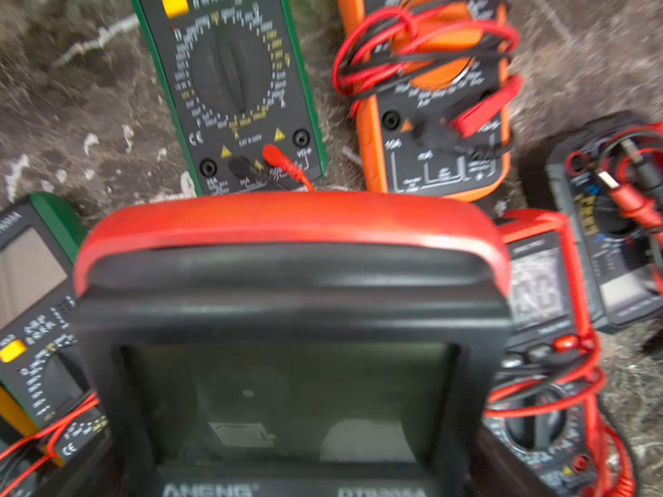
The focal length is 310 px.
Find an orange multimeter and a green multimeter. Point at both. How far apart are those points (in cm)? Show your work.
Orange multimeter: pixel (420, 69), depth ≈ 15.3 cm
Green multimeter: pixel (217, 17), depth ≈ 16.7 cm
Difference in the image plane ≈ 10.9 cm
Depth difference = 16.7 - 15.3 = 1.4 cm
Straight-line distance = sqrt(difference in the image plane^2 + depth difference^2) = sqrt(10.9^2 + 1.4^2) = 11.0 cm
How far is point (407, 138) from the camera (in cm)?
16.4
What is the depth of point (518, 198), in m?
0.210
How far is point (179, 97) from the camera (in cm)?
17.2
